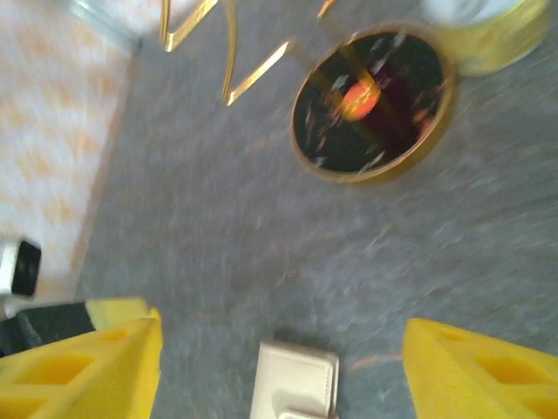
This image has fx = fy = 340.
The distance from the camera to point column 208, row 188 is 440 mm.
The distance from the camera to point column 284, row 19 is 444 mm.
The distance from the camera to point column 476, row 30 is 234 mm.
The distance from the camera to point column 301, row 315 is 310 mm.
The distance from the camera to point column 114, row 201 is 583 mm.
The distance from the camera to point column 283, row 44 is 431 mm.
